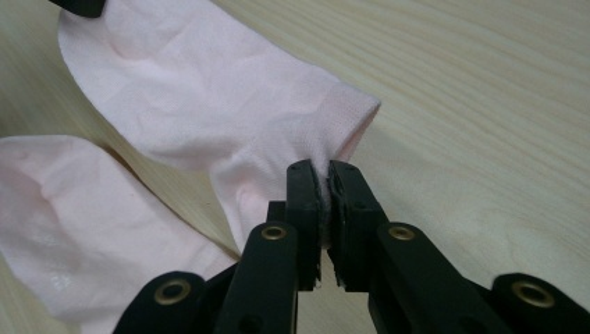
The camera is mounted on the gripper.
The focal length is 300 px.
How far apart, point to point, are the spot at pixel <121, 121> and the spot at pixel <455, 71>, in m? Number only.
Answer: 0.188
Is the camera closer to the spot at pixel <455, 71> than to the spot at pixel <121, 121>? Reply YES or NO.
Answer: NO
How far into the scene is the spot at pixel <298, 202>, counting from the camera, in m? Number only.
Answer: 0.076
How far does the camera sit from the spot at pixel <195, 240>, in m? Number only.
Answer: 0.165
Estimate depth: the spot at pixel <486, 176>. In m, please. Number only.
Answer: 0.160
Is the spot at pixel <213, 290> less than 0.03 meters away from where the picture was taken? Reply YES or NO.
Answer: NO
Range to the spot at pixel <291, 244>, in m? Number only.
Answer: 0.066
